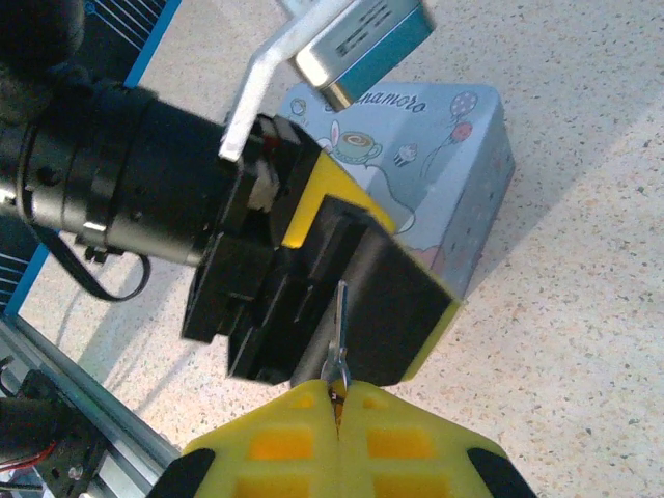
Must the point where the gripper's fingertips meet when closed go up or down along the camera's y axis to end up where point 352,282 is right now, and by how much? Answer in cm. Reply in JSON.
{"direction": "up", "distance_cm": 2.6}

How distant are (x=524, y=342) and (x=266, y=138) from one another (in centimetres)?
19.6

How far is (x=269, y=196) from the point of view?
12.6 cm

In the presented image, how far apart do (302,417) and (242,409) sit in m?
0.289

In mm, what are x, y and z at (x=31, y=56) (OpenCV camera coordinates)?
(-78, -51, 104)

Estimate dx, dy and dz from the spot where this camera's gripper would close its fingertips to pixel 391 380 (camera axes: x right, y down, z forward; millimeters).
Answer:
(18, 7, 41)

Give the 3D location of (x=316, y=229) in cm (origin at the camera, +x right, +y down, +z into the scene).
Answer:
(-0.5, -0.7, 12.3)

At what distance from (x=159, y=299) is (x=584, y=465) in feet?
1.322

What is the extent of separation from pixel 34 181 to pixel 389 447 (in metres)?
0.127

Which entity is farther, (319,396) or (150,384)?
(150,384)

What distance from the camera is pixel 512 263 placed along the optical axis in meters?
0.266

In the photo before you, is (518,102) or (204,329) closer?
(204,329)

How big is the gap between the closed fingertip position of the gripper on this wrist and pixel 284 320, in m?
0.036

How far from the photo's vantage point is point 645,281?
22.5 cm

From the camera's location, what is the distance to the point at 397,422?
2.82 inches

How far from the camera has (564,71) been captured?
0.295 metres

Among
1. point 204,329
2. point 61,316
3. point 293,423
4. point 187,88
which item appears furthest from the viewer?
point 187,88

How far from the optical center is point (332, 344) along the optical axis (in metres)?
0.094

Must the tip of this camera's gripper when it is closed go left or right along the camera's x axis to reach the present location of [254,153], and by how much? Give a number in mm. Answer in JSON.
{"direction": "left", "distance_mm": 28}

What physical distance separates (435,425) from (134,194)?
113 mm

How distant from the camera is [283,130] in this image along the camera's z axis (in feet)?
0.560

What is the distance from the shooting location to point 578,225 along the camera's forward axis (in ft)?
0.832

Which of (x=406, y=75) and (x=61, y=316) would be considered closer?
(x=406, y=75)

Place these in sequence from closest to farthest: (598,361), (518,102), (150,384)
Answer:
1. (598,361)
2. (518,102)
3. (150,384)

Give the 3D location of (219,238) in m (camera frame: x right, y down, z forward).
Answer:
(-0.033, -0.004, 0.117)

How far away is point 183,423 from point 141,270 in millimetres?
200

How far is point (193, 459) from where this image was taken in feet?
0.201
